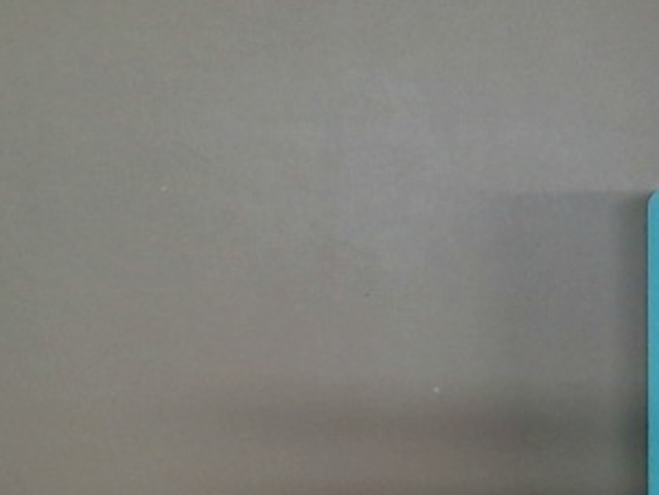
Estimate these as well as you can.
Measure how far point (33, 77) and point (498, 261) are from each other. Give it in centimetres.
35.1 cm
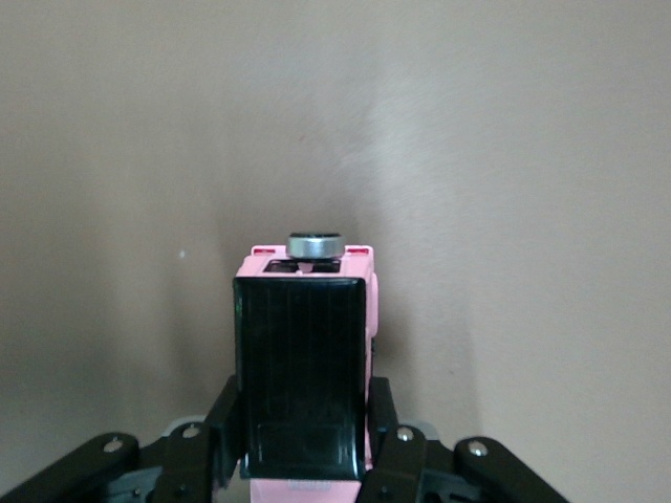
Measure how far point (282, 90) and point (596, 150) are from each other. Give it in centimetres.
15.6 cm
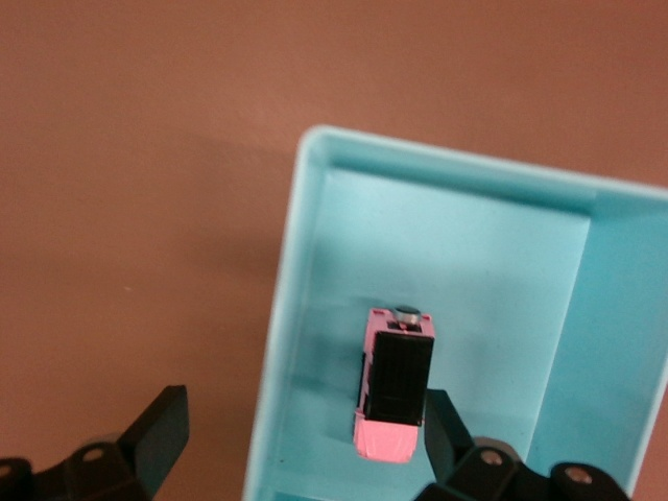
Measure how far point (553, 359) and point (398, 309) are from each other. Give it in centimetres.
14.4 cm
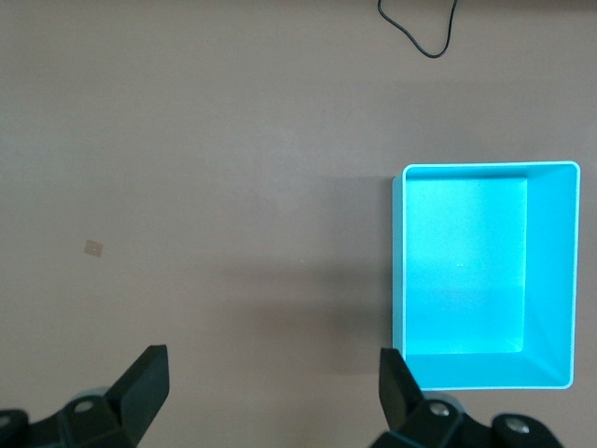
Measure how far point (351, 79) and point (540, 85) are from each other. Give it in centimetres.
30.5 cm
